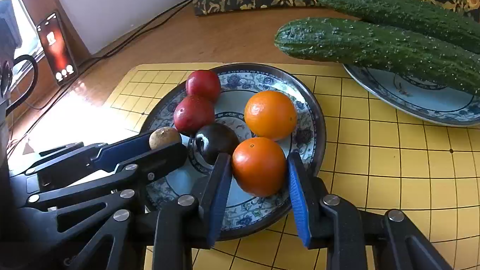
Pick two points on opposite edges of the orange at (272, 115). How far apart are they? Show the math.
Real size ≈ 3.4 cm
Edge pixels: (245, 108), (296, 121)
Apparent size = sqrt((296 - 245)^2 + (121 - 108)^2) = 53 px
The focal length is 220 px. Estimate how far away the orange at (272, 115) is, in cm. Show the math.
Depth = focal length * real size / apparent size = 220 * 3.4 / 53 = 14.1 cm
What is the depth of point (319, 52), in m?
0.153
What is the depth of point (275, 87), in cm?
17.9
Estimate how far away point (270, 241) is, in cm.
10.9
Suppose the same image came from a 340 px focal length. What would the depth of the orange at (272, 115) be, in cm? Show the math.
Depth = focal length * real size / apparent size = 340 * 3.4 / 53 = 21.8 cm
